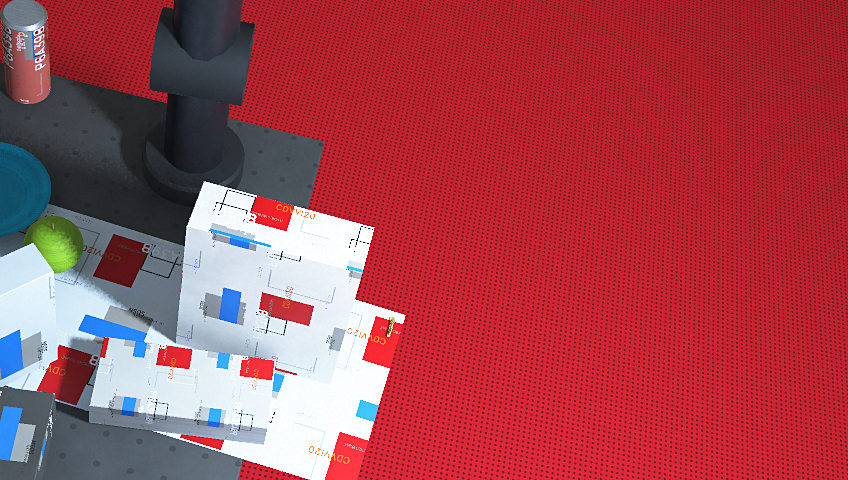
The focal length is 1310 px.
**Question:** What's the z-distance of the point at (151, 145) from the camera?
(a) 2.2 m (b) 1.1 m (c) 1.6 m (d) 3.2 m
**Answer:** c

**Question:** What's the z-distance of the box seen at (182, 391) from the camera?
(a) 2.8 m (b) 1.4 m
**Answer:** b

**Question:** What's the z-distance of the can seen at (25, 50) from the camera?
(a) 6.8 m (b) 1.5 m (c) 3.2 m (d) 0.7 m
**Answer:** b

**Question:** What's the z-distance of the point at (448, 169) from the camera?
(a) 2.5 m (b) 1.4 m (c) 4.6 m
**Answer:** a

**Question:** What's the z-distance of the point at (89, 309) from the camera?
(a) 0.9 m (b) 1.5 m (c) 0.5 m (d) 2.4 m
**Answer:** b

